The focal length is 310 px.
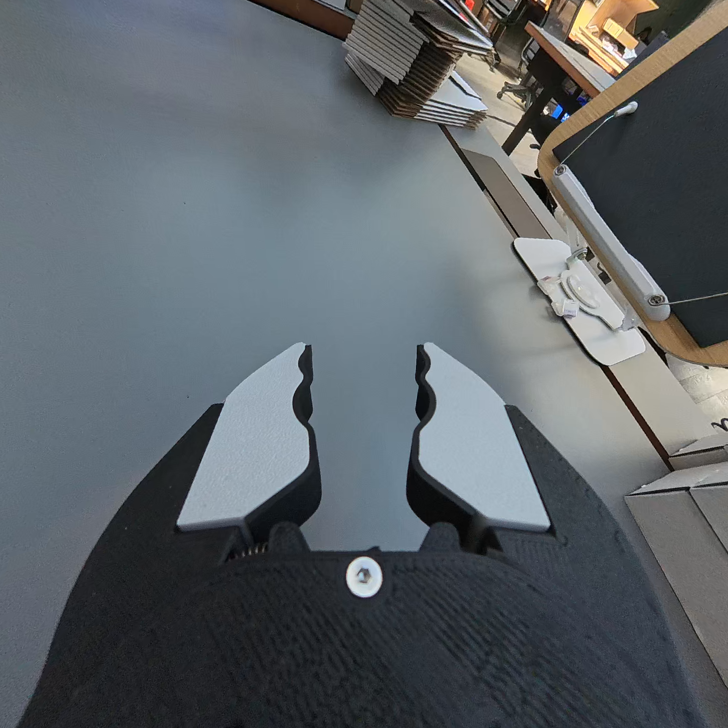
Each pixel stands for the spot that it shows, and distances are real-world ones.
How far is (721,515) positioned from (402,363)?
27.5cm

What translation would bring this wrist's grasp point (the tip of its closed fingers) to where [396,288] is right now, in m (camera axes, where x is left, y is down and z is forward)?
(-0.033, -0.070, 0.171)

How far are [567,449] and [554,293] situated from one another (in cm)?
23.5

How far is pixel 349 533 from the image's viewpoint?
19.1cm

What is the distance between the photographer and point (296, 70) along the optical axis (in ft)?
1.495

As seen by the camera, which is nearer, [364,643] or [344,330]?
[364,643]

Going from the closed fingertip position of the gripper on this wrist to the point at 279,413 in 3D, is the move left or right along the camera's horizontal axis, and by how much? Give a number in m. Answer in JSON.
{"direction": "left", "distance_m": 0.025}

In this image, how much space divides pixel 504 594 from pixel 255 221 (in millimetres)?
314

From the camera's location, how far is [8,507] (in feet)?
0.462

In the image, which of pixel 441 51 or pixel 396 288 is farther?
pixel 441 51

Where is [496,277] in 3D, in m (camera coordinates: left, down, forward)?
(-0.174, -0.114, 0.402)

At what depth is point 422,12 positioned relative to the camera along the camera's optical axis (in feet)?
1.423

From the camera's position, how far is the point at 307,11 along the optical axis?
55.1 centimetres

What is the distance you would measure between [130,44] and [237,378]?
41.3 centimetres

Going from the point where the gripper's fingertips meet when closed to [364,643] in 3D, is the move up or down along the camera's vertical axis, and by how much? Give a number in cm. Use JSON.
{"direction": "down", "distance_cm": 4.7}

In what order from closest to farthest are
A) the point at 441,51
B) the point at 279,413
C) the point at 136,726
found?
the point at 136,726 < the point at 279,413 < the point at 441,51

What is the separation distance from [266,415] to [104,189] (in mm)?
274

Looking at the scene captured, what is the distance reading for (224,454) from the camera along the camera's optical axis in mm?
76

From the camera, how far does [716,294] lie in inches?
10.92

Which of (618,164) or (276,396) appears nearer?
(276,396)

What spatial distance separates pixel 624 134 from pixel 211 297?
18.47 inches

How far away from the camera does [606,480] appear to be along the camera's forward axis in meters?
0.303

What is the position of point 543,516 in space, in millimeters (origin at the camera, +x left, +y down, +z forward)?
(-37, 31, 63)

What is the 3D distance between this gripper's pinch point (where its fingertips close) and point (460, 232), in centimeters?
35.1

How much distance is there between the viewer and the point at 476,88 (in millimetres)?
3555

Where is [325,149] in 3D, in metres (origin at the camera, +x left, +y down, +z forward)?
(0.049, -0.270, 0.386)

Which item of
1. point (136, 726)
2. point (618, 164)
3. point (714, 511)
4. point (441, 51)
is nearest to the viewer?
point (136, 726)
